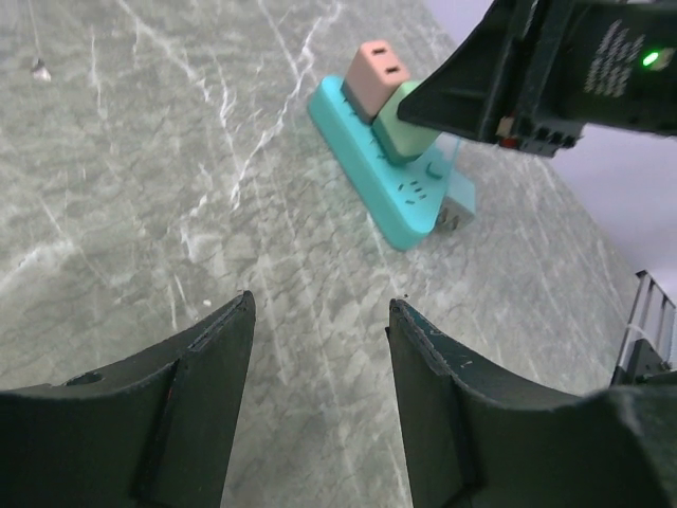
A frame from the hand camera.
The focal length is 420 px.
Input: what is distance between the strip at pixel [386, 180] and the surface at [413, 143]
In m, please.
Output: 0.03
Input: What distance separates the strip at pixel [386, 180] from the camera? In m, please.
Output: 0.31
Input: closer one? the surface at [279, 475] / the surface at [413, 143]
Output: surface at [279, 475]
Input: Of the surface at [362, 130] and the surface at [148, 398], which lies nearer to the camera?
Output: surface at [148, 398]
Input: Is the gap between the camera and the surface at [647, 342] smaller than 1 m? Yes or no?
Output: Yes
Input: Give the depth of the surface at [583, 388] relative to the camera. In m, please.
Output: 0.38
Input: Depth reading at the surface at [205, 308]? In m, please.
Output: 0.22
